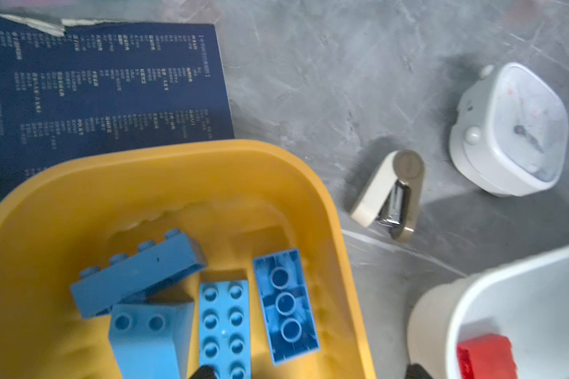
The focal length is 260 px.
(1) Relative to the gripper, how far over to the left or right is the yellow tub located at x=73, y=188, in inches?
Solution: That's 4.8 in left.
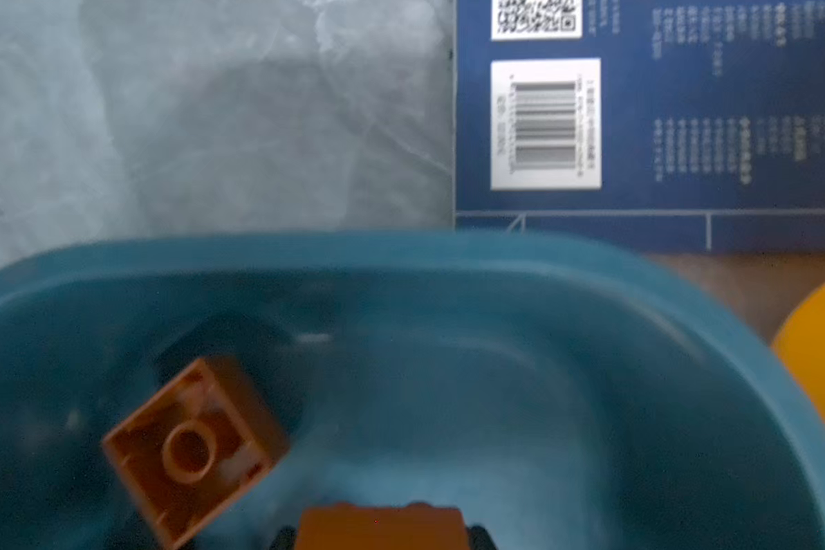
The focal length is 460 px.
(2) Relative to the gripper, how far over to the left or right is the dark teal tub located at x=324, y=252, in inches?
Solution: That's 0.4 in left.
